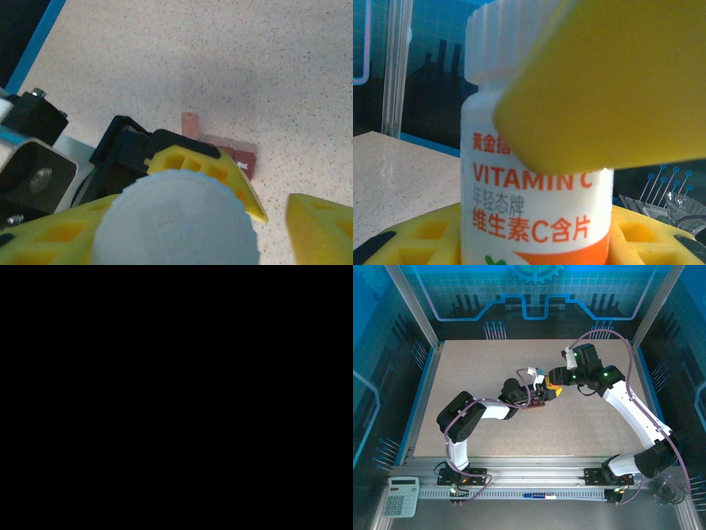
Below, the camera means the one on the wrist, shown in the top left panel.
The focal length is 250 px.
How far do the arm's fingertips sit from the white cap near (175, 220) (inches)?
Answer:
1.3 in from the fingertips.
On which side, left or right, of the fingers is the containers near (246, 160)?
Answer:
Right.
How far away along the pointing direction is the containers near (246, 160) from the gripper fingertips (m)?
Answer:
It's 0.204 m.
